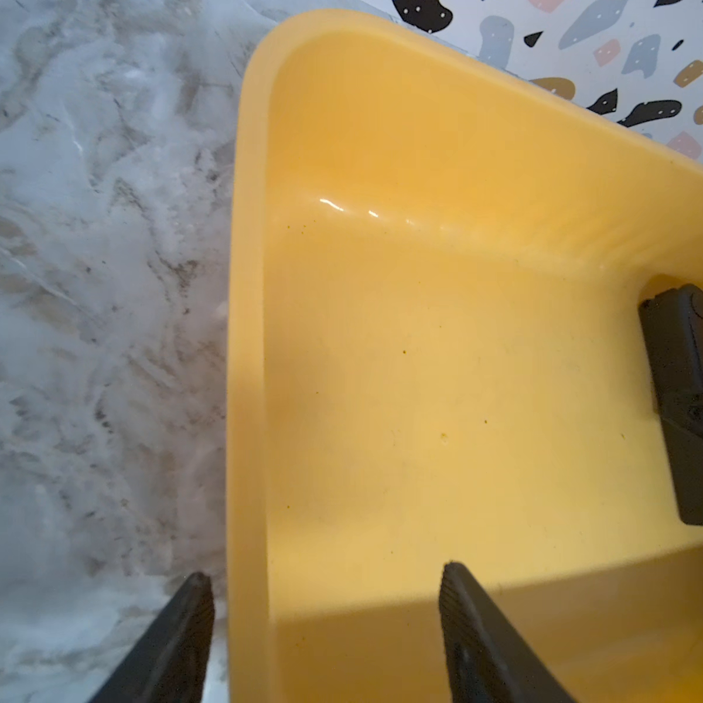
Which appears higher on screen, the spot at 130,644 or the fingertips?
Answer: the fingertips
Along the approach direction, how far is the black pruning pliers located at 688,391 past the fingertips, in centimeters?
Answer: 12.8cm
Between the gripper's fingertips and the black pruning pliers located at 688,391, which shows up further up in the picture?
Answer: the black pruning pliers located at 688,391
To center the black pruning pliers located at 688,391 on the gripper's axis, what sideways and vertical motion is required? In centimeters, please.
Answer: right: 20.7cm, down: 2.3cm
